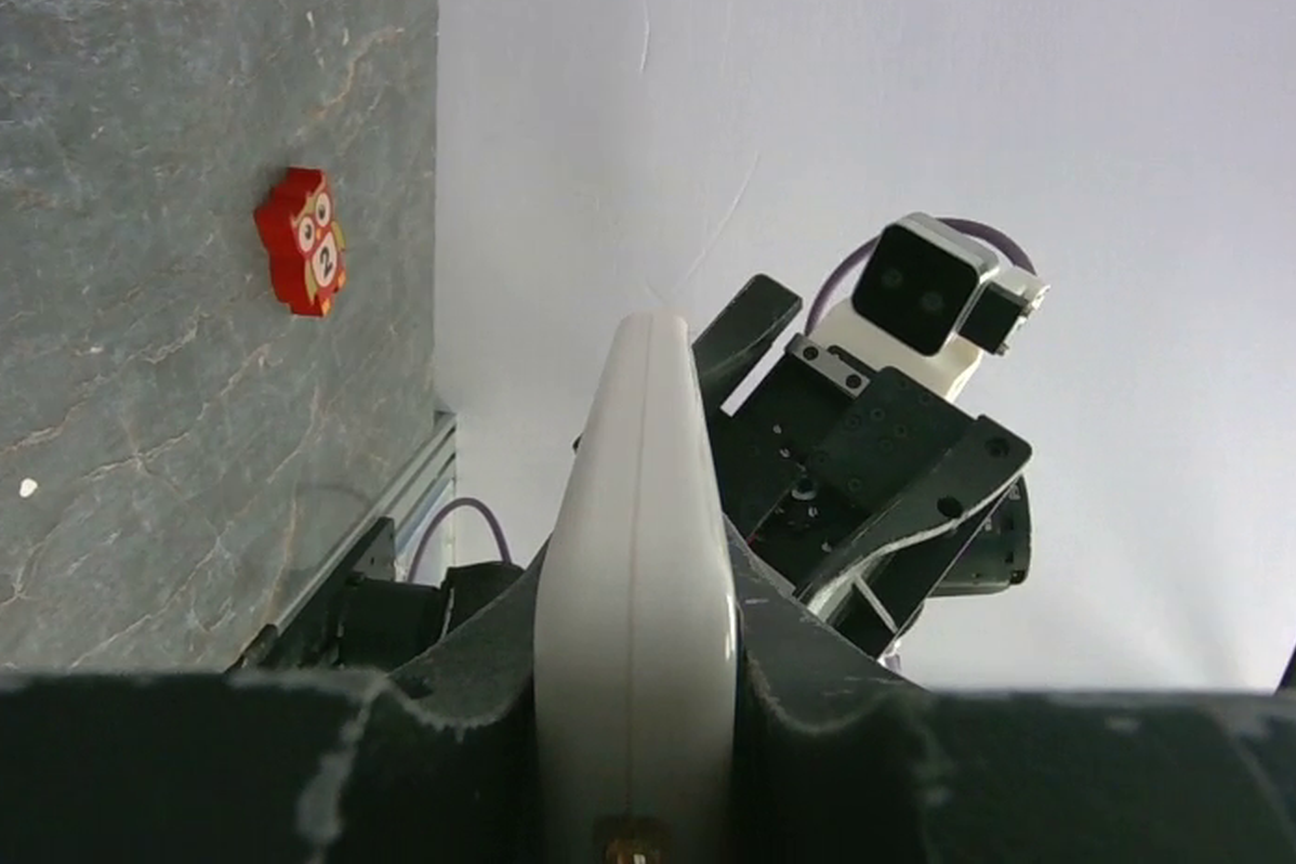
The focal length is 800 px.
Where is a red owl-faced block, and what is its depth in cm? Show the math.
Position in the image: (296, 218)
Opposite edges: (286, 177), (322, 316)
Apparent size = sqrt((322 - 286)^2 + (316 - 177)^2) = 144 px
Actual size: about 7.4 cm
Distance = focal length * actual size / apparent size = 800 * 7.4 / 144 = 41.1 cm
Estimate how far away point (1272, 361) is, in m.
0.760
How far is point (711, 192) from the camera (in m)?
0.735
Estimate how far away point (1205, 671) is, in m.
0.880
